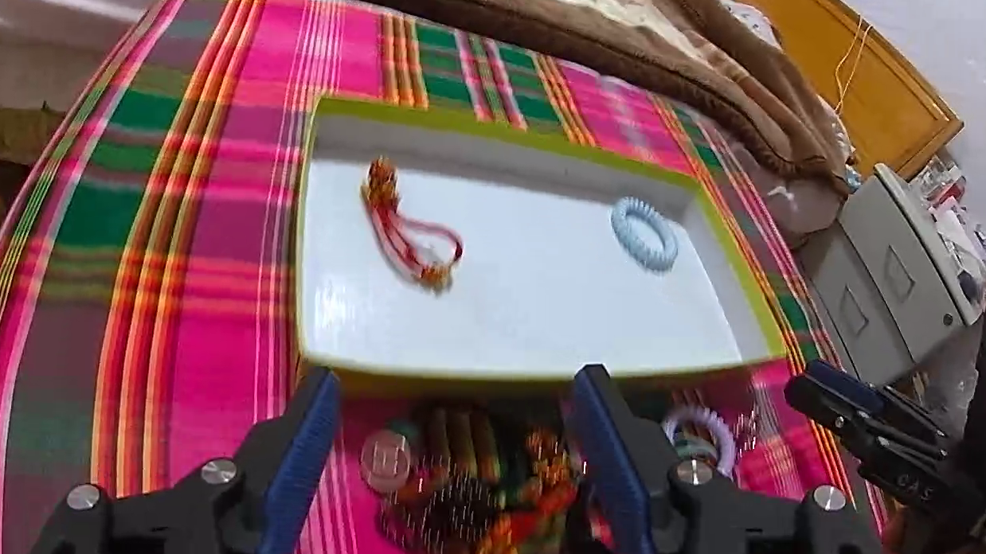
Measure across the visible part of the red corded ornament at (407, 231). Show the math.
Real size ≈ 6.6 cm
Opposite edges: (363, 183), (451, 278)
Size in pixels = √((451 − 363)² + (278 − 183)²) = 129 px
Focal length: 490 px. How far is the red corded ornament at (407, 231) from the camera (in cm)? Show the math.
Distance from the camera = focal length × real size ÷ size in pixels = 490 × 6.6 ÷ 129 = 25.1 cm
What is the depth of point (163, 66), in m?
0.25
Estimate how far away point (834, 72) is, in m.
1.09
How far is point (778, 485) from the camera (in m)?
0.23
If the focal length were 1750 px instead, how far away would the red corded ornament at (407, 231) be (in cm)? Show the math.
Distance from the camera = focal length × real size ÷ size in pixels = 1750 × 6.6 ÷ 129 = 89.5 cm
